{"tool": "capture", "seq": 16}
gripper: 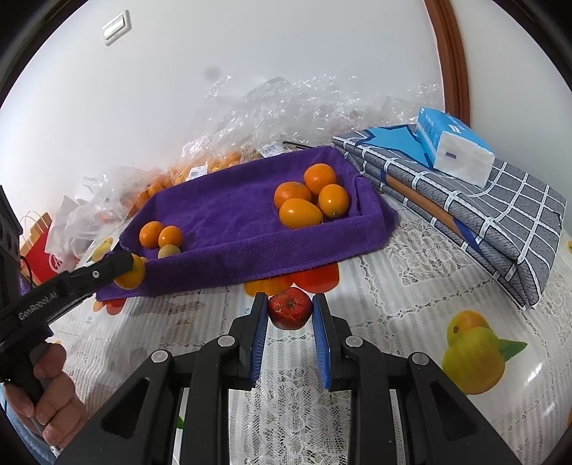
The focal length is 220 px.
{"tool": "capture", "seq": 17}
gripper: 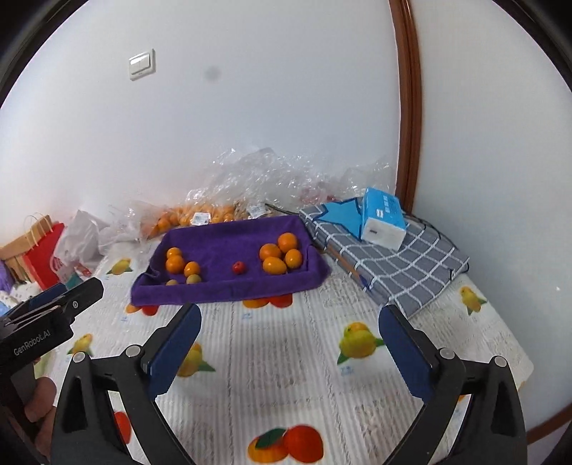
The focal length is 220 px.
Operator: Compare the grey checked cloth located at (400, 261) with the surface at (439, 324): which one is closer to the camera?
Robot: The surface at (439, 324).
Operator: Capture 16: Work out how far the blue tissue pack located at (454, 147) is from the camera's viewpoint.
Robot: 7.5 in.
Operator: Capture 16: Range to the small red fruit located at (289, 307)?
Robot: 4.2 in.
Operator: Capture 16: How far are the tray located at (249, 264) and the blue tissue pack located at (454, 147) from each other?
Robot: 10.5 in.
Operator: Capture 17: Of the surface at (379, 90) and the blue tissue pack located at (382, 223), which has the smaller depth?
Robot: The blue tissue pack located at (382, 223).
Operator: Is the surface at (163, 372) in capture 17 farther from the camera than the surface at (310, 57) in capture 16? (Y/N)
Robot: N.
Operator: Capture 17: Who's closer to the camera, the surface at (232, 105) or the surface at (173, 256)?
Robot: The surface at (173, 256).
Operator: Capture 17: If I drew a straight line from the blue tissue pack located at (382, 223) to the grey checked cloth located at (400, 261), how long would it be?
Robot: 3.2 in.
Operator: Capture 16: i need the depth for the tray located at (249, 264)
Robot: 7.1 in.
